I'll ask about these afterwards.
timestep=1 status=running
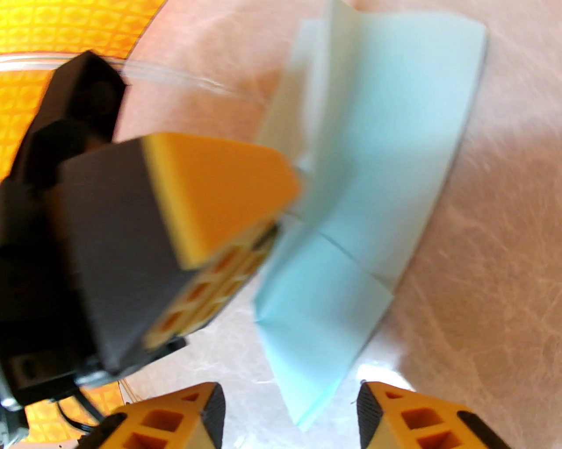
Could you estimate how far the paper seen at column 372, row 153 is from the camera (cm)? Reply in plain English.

From the lens, the paper seen at column 372, row 153 is about 10.2 cm away.

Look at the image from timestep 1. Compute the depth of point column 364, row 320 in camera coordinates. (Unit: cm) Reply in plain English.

The distance between the lens and point column 364, row 320 is 10.7 cm.

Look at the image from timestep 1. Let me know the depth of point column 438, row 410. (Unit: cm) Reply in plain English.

Point column 438, row 410 has a depth from the camera of 6.4 cm.

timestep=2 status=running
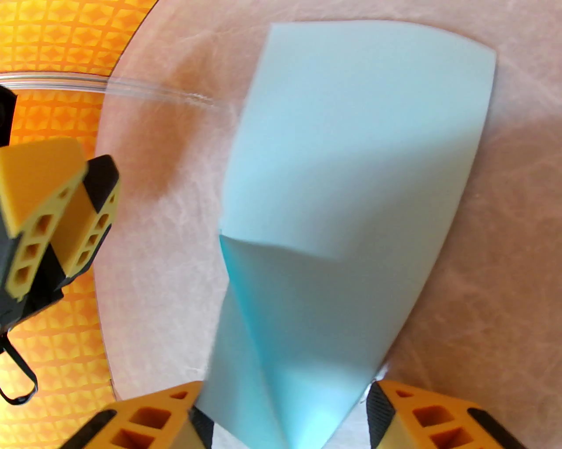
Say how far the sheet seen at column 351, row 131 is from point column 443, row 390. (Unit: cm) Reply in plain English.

Measured in 3D, the distance from the sheet seen at column 351, row 131 to point column 443, row 390 is 9.5 cm.

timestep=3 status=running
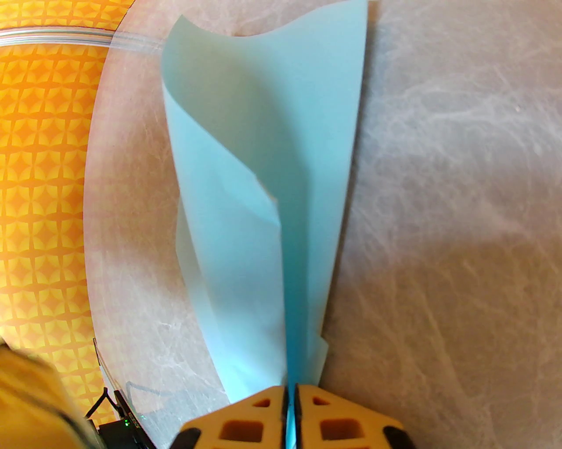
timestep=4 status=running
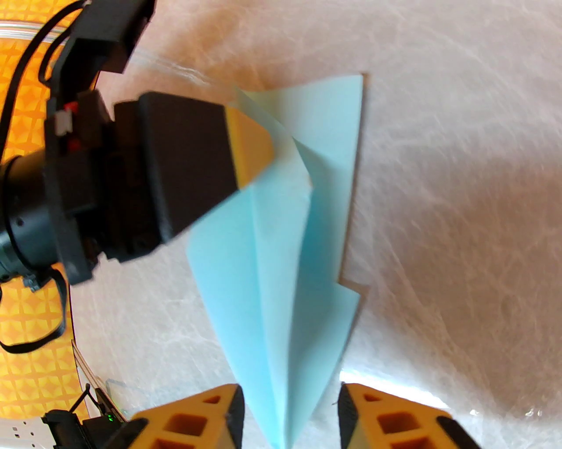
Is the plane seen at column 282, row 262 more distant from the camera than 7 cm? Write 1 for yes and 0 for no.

1

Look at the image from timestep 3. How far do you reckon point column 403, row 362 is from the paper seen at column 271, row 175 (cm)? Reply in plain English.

A string stretched from point column 403, row 362 to the paper seen at column 271, row 175 would measure 6.3 cm.

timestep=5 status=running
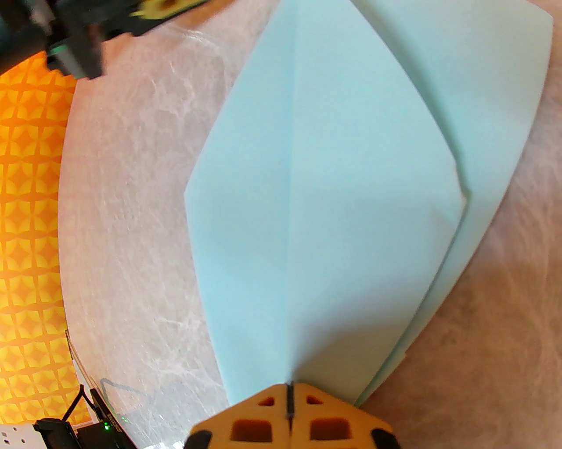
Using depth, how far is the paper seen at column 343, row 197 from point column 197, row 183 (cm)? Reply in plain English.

The Euclidean distance from the paper seen at column 343, row 197 to point column 197, row 183 measures 6.9 cm.

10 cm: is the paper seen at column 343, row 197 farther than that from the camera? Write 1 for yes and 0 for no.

0

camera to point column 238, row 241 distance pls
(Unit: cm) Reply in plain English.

Point column 238, row 241 has a depth from the camera of 10.3 cm.

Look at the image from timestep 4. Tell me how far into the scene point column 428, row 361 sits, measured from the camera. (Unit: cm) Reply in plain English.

Point column 428, row 361 sits 10.3 cm from the camera.

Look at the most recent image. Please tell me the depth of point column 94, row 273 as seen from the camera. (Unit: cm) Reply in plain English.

Seen from the camera, point column 94, row 273 lies at a depth of 23.7 cm.

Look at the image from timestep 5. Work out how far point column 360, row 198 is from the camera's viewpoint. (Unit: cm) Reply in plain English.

The distance from the camera to point column 360, row 198 comes out to 7.2 cm.

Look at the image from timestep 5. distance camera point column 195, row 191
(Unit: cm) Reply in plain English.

Relative to the camera, point column 195, row 191 sits at a depth of 12.0 cm.

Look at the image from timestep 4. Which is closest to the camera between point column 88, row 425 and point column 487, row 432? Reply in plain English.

For point column 88, row 425 versus point column 487, row 432, closer to the camera is point column 487, row 432.

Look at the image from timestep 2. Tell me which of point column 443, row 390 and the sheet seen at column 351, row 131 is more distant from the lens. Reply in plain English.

Comparing how far point column 443, row 390 and the sheet seen at column 351, row 131 are from the camera, the farther is the sheet seen at column 351, row 131.

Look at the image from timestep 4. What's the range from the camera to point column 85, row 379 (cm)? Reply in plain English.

Point column 85, row 379 lies at roughly 46.4 cm from the camera.

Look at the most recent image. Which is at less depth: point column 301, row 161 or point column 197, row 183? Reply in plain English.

For point column 301, row 161 versus point column 197, row 183, closer to the camera is point column 301, row 161.

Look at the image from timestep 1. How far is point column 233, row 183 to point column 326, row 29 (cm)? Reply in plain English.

The actual distance between point column 233, row 183 and point column 326, row 29 is close to 10.5 cm.

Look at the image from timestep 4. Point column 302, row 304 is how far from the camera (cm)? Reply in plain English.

Point column 302, row 304 sits 14.1 cm from the camera.

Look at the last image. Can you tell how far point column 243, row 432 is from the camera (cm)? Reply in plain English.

The z-distance from the camera to point column 243, row 432 is 6.7 cm.

